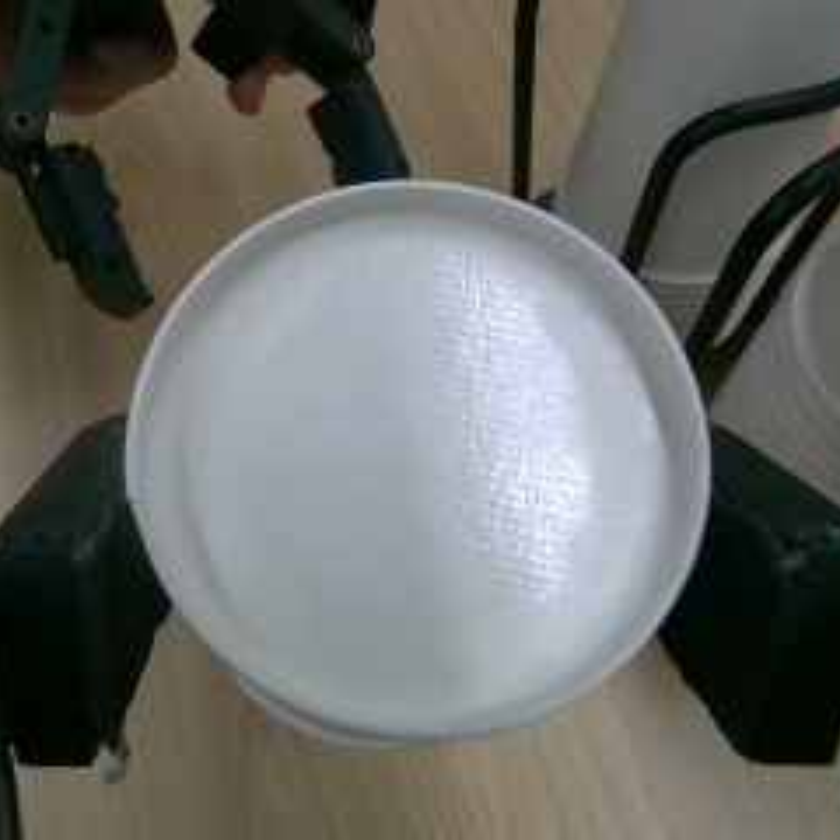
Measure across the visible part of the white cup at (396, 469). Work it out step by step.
Physical span ≈ 5.8 cm
Endpoints: (164, 586), (671, 332)
Span in the image = √((671 − 164)² + (586 − 332)²) = 567 px
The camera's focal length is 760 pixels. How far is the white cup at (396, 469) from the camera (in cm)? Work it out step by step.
Depth = focal length × physical span / span in the image = 760 × 5.8 / 567 = 7.8 cm
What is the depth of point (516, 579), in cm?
7.6
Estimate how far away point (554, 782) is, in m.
0.228
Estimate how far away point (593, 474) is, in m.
0.079
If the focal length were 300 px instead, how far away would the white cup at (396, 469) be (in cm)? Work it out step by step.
Depth = focal length × physical span / span in the image = 300 × 5.8 / 567 = 3.1 cm
